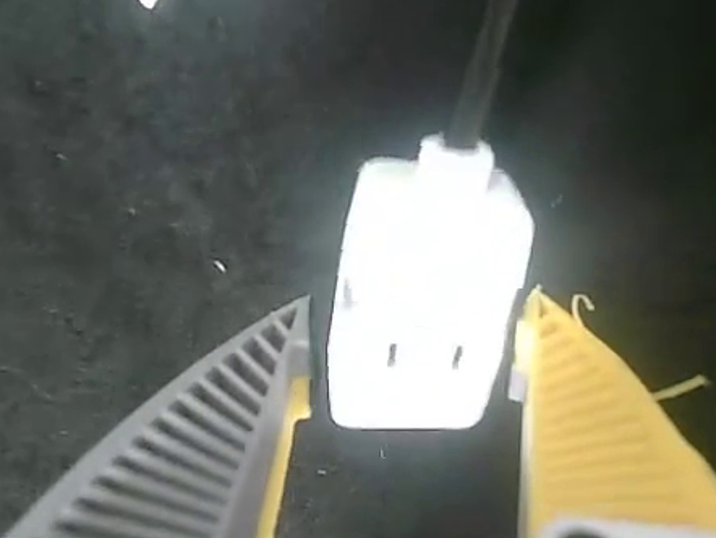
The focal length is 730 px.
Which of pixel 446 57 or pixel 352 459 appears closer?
pixel 446 57

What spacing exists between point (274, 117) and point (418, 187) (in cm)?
3.0

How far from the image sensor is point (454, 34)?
0.12 metres

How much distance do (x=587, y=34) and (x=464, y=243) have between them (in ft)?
0.13

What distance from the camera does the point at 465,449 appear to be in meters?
0.17

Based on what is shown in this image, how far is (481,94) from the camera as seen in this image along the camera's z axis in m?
0.12

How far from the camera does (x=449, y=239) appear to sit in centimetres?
11.4

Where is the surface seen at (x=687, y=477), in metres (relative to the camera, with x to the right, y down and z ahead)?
(0.038, 0.024, 0.087)

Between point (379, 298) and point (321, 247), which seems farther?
point (321, 247)

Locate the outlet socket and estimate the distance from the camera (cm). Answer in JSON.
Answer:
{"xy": [423, 274], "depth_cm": 11.6}

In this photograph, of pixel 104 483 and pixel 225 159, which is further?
pixel 225 159

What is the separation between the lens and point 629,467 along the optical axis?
8.9 centimetres

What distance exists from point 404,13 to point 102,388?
0.328 ft

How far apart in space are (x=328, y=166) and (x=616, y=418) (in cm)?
6.4

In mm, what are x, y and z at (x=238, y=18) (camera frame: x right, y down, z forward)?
(-19, -40, 116)

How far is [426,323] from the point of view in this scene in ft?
0.40

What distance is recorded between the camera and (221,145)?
0.423 ft

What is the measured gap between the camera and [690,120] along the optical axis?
126 millimetres
